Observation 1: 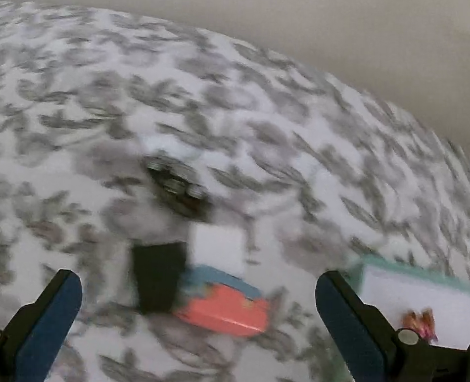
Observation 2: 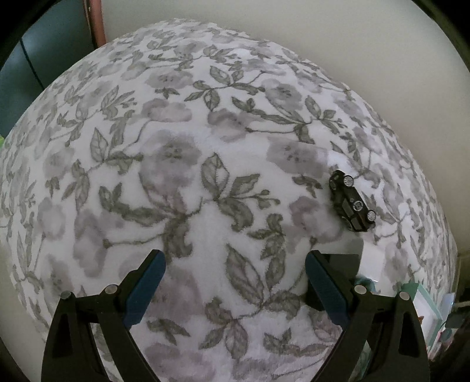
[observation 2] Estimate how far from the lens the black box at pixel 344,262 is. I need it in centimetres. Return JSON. {"value_cm": 12.7}
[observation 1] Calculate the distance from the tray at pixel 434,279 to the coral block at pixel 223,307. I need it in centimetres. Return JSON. {"value_cm": 22.5}
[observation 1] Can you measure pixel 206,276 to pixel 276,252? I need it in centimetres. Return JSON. {"value_cm": 8.7}
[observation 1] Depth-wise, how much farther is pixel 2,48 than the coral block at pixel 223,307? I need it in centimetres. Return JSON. {"value_cm": 14.2}
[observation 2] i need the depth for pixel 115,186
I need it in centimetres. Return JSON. {"value_cm": 14.8}
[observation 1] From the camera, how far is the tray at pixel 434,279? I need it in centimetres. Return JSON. {"value_cm": 25.8}
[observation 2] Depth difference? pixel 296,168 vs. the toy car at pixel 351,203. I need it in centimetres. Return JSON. {"value_cm": 3.0}
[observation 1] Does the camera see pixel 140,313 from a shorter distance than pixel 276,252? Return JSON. {"value": true}
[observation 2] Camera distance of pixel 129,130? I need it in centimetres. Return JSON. {"value_cm": 16.8}
